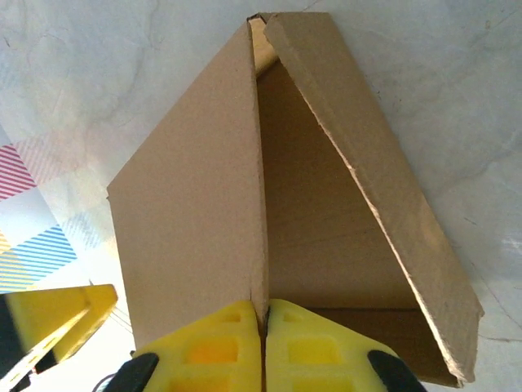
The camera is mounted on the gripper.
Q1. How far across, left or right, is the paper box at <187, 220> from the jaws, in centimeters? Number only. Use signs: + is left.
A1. +3.2

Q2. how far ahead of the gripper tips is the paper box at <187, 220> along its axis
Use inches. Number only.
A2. 2.1

